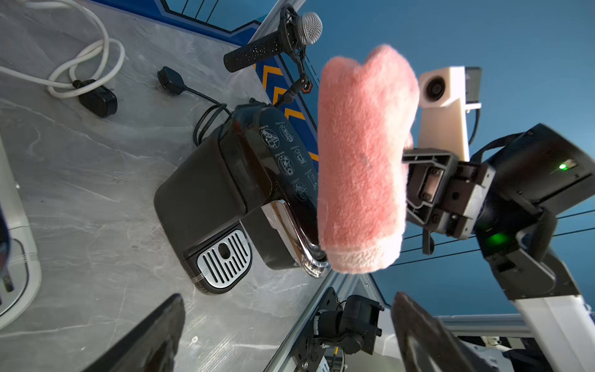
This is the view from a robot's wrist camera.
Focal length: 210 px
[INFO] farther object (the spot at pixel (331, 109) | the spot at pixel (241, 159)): The spot at pixel (241, 159)
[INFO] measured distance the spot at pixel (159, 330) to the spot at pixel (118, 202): 315 millimetres
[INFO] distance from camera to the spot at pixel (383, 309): 443 millimetres
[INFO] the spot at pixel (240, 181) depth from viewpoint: 225 millimetres
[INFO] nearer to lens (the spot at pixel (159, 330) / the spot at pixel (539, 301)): The spot at pixel (159, 330)
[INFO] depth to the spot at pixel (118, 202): 304 millimetres
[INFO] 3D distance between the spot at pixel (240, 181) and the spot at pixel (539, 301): 340 millimetres
